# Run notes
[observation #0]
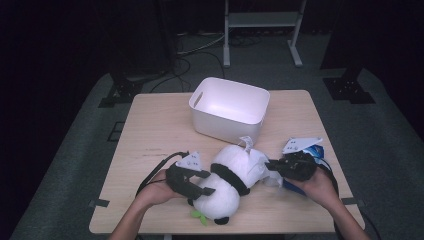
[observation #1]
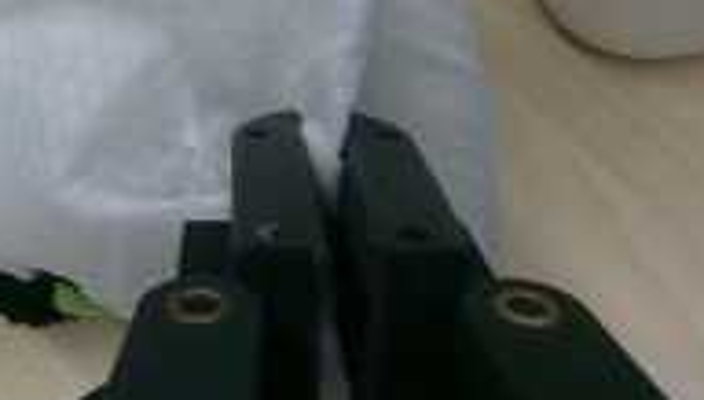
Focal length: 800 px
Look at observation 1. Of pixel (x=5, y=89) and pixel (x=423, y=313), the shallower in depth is pixel (x=423, y=313).
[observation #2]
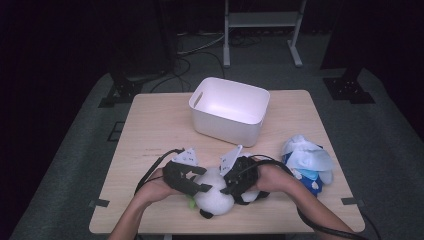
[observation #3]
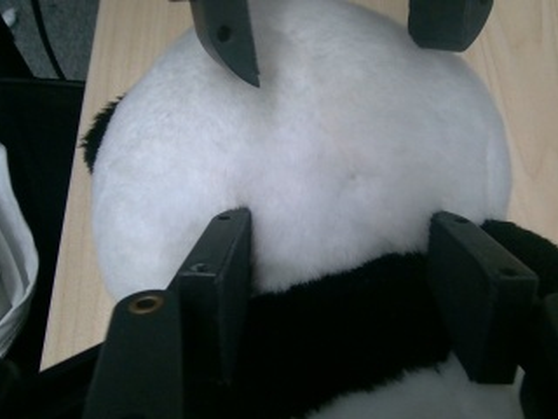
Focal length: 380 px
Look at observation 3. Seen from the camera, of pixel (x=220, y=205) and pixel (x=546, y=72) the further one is pixel (x=546, y=72).
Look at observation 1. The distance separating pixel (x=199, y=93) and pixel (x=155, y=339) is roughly 5 cm.
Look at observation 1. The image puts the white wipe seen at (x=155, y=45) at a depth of 10 cm.
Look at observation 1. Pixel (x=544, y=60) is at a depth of 26 cm.
